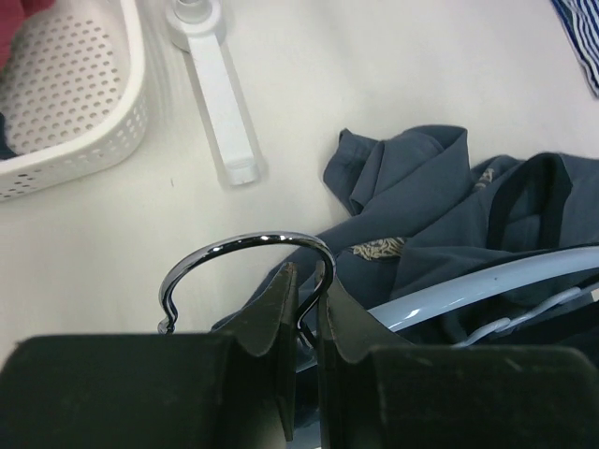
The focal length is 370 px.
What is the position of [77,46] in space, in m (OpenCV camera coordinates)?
(-0.230, -0.181, 0.366)

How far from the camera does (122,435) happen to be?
0.029 meters

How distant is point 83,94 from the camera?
35.4cm

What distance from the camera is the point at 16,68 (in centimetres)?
35.5

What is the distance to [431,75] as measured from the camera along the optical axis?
387 millimetres

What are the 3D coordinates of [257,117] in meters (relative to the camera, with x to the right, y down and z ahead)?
(-0.046, -0.107, 0.365)

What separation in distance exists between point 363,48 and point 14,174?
33.8cm

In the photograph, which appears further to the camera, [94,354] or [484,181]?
[484,181]

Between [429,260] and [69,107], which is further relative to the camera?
[69,107]

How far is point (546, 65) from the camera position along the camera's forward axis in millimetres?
398

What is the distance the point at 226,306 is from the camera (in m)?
0.320

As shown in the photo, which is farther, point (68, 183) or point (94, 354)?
point (68, 183)

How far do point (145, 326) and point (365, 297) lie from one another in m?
0.189

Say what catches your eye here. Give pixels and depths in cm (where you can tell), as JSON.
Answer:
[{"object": "basket", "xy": [93, 112], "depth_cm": 35.0}, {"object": "hanger", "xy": [496, 281]}]

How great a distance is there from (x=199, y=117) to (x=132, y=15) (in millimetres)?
102

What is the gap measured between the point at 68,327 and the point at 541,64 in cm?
54.1

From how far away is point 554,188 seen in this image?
0.293m

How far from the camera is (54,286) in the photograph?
1.037ft
